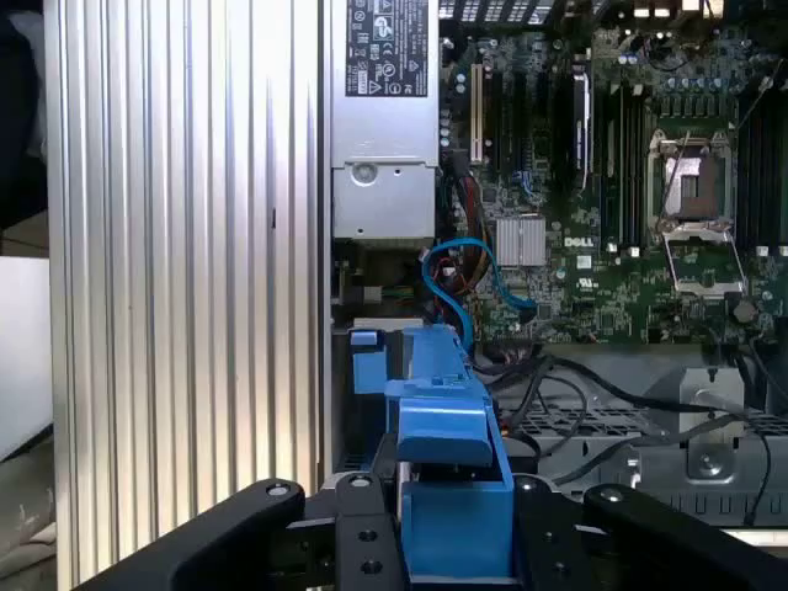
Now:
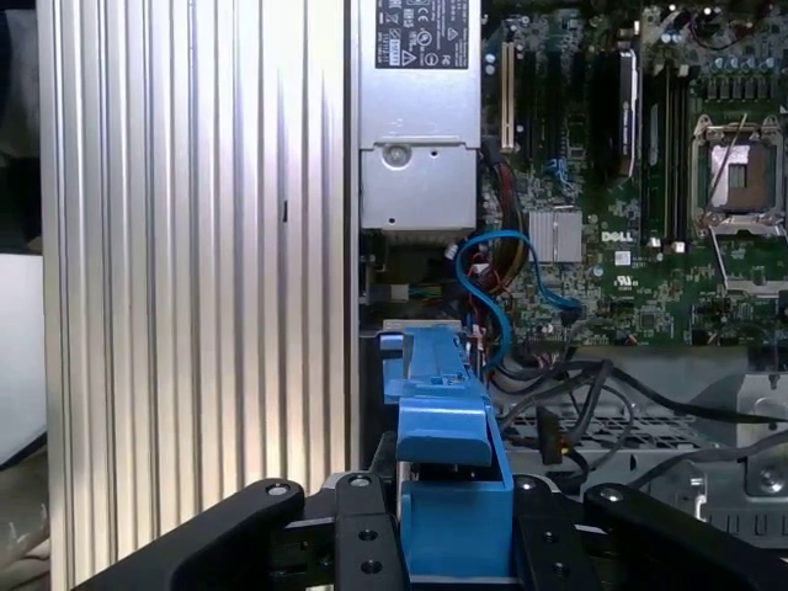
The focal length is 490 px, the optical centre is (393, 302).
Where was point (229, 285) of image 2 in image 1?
[221, 286]
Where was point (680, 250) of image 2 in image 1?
[635, 255]
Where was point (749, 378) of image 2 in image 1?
[690, 372]
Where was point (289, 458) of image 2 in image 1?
[277, 447]
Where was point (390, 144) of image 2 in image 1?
[359, 163]
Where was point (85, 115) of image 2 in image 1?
[88, 129]
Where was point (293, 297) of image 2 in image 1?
[281, 297]
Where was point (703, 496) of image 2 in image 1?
[638, 475]
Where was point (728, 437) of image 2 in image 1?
[672, 425]
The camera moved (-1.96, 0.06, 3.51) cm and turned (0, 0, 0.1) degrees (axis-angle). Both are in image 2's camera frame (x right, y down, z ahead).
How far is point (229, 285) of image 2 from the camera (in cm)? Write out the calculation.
Match in image 1: (221, 286)
Lens distortion: small
Without the rotation = (221, 286) rotated by (0, 0, -0.1) degrees = (221, 286)
Shift in x = 221 - 229 = -8 px, too small to triangulate
Depth by eye ≈ 42.8 cm
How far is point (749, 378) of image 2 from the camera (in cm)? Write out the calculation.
Match in image 1: (690, 372)
Lens distortion: small
Without the rotation = (690, 372) rotated by (0, 0, -0.1) degrees = (690, 371)
Shift in x = 690 - 749 = -59 px
Pixels from centre = 690 - 393 = 297 px
Depth = (focal length × move right - pixels from centre × move ahead) / shift = (490 × (-1.96) - 297 × 3.51) / (-59) = (-960.4 - 1042.47) / (-59) = -2002.87 / (-59) = 33.9 cm
